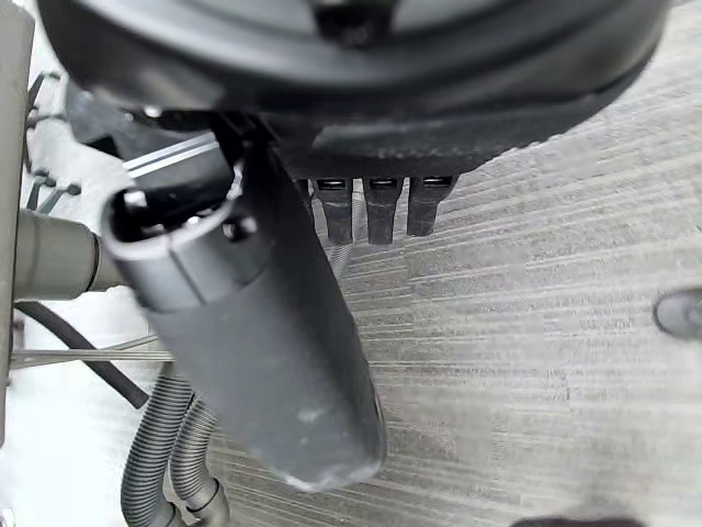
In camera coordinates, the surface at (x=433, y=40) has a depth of 4 centimeters.
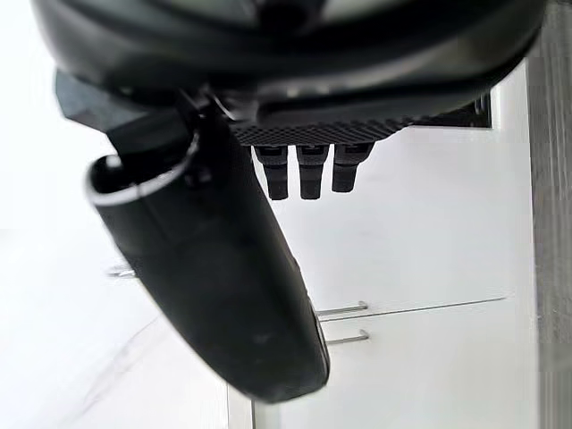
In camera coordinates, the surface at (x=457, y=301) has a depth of 58 centimeters.
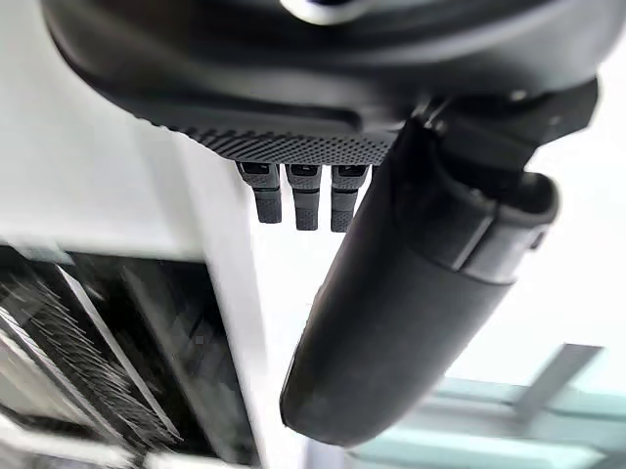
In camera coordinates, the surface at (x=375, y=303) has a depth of 6 centimeters.
